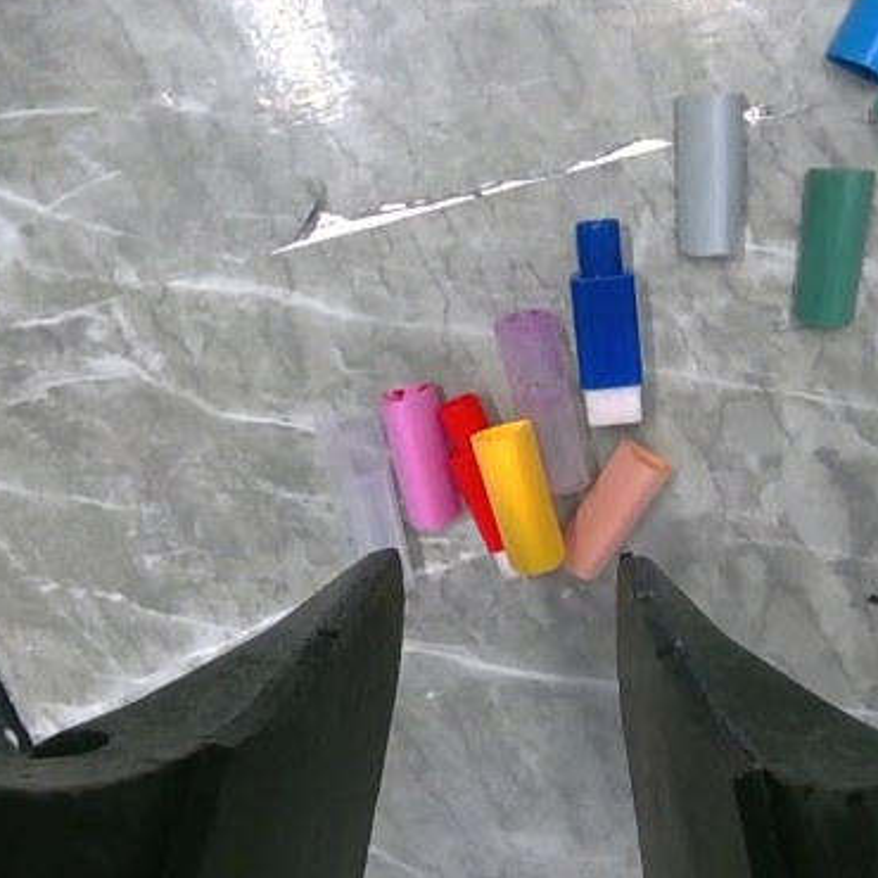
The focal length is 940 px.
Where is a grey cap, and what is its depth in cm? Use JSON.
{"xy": [708, 141], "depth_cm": 17.6}
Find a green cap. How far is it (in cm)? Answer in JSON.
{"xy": [834, 245], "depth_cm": 18.2}
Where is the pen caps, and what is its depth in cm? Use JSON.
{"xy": [520, 494], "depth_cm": 19.0}
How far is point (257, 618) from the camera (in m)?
0.226
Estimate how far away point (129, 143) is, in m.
0.190
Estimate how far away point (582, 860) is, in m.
0.245
